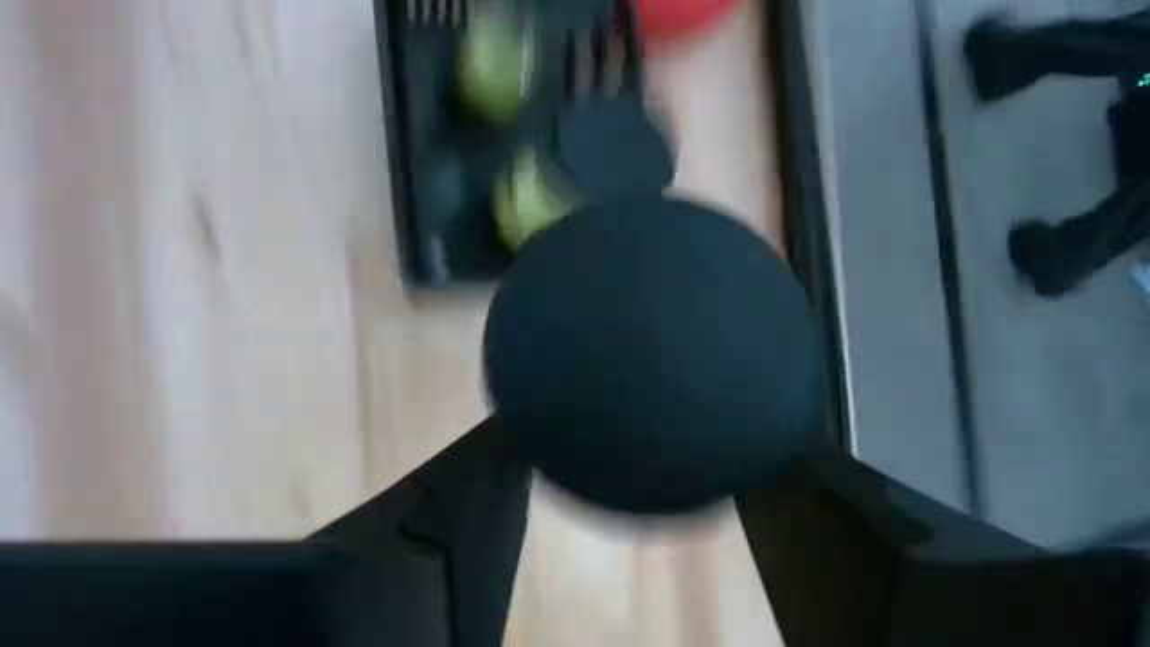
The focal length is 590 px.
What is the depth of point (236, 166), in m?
0.23
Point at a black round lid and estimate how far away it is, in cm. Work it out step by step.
Pixel: (653, 365)
Opposite edges: (491, 393), (811, 316)
Span in the image = √((811 − 491)² + (393 − 316)²) = 329 px
Actual span ≈ 4.6 cm
Distance = focal length × actual span / span in the image = 590 × 4.6 / 329 = 8.2 cm
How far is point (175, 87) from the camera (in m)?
0.22
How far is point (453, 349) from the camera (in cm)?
26.6
